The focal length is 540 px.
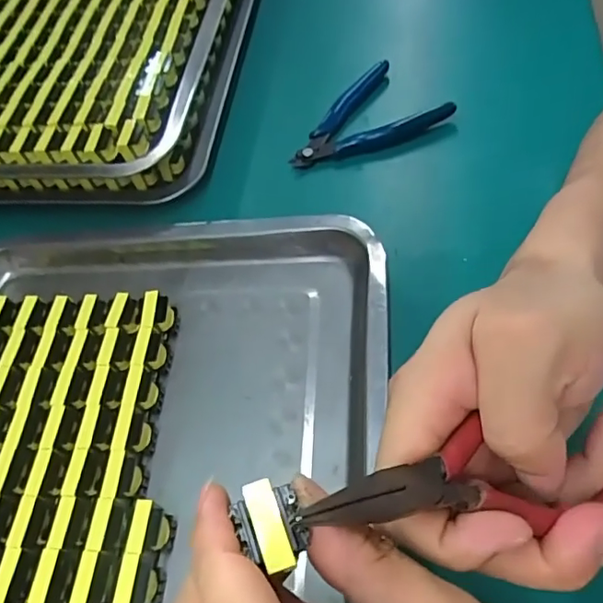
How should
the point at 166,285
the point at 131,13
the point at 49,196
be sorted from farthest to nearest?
the point at 131,13, the point at 49,196, the point at 166,285

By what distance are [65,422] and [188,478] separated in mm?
74

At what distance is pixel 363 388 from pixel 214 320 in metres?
0.106

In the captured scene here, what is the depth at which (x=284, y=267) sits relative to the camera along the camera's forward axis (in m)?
0.349

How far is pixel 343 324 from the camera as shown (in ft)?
1.048

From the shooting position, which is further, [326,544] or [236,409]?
[236,409]

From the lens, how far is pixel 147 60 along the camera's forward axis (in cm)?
41.7

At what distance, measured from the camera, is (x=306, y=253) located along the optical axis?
0.346 m

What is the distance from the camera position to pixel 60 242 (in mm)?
377

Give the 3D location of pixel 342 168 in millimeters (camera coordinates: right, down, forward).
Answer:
(30, -95, 403)

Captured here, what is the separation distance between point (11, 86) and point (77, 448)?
302 millimetres

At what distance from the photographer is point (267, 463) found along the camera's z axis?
284 millimetres

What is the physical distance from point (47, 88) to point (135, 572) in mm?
356

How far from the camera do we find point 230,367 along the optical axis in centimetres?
32.3

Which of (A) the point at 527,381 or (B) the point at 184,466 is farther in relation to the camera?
(B) the point at 184,466

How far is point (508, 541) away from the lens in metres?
0.155

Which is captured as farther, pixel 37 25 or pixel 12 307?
pixel 37 25

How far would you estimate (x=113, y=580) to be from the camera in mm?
243

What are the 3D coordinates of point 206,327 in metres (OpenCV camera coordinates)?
(-0.059, 0.017, 0.339)

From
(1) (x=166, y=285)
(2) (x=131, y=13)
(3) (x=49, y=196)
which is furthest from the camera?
(2) (x=131, y=13)

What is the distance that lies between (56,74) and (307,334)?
296mm

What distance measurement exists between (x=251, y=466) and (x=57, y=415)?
0.111 metres

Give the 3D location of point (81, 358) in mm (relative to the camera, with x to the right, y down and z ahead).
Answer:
(-129, 35, 317)
